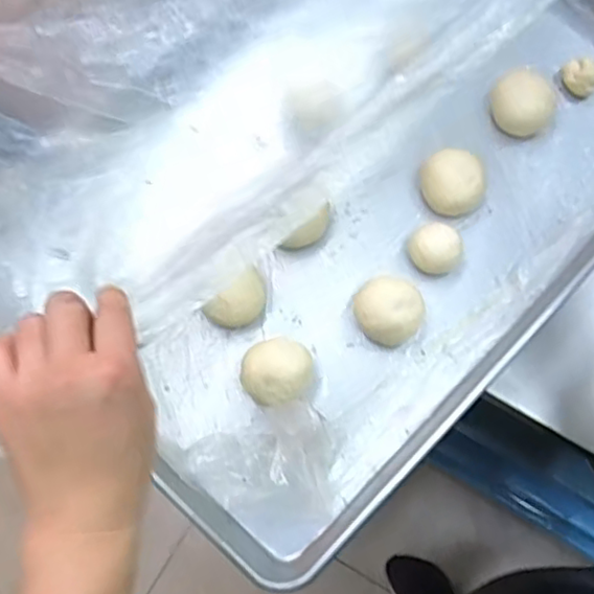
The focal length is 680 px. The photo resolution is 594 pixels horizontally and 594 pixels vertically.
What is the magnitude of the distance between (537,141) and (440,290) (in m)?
0.178

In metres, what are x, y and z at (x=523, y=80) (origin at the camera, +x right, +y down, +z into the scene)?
(0.209, -0.199, 0.630)

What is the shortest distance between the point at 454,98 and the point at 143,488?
1.518 ft

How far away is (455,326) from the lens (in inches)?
23.05

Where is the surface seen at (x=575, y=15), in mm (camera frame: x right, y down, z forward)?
(274, -275, 670)

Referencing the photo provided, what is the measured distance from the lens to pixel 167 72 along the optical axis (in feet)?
1.584

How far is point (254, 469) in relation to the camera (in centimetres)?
55.2

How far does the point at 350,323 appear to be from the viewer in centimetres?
59.0

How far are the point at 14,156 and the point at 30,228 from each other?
0.044m

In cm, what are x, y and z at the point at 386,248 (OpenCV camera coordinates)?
(8.1, -4.3, 61.5)

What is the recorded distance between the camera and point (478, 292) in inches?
23.46

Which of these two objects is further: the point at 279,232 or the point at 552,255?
the point at 552,255

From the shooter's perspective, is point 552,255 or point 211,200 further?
point 552,255

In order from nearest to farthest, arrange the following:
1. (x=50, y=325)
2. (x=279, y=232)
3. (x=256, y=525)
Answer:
(x=50, y=325) → (x=279, y=232) → (x=256, y=525)

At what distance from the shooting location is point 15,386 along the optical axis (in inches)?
13.88

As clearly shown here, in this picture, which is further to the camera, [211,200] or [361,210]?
[361,210]

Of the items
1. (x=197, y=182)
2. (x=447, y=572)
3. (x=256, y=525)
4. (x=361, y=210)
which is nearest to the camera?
(x=197, y=182)

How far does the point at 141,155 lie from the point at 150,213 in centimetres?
3.8

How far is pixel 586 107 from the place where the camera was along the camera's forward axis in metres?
0.646

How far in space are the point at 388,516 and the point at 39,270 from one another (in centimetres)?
108.0

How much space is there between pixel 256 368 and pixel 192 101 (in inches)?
8.01

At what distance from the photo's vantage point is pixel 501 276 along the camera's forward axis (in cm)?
59.5

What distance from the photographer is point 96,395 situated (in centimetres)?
34.4
